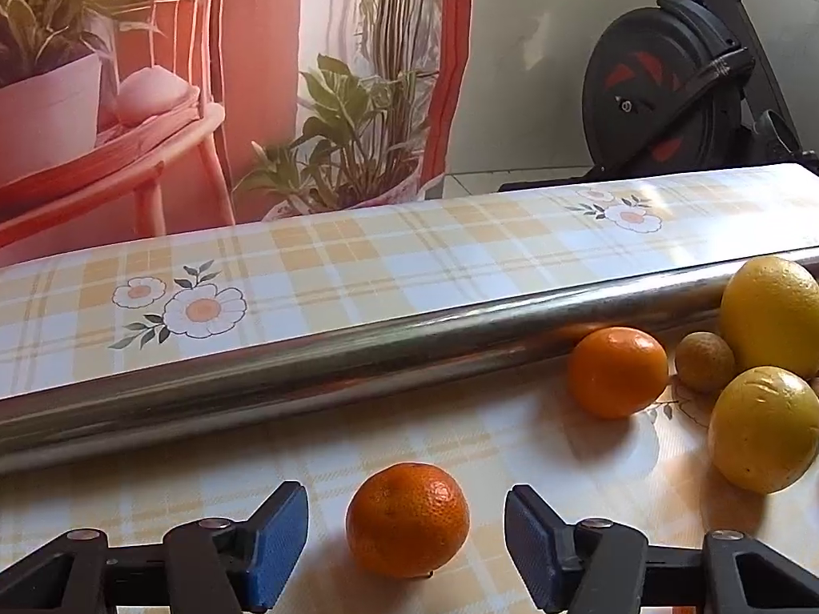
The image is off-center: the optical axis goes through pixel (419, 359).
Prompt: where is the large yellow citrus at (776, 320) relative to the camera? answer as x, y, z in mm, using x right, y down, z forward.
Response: (158, -15, 217)

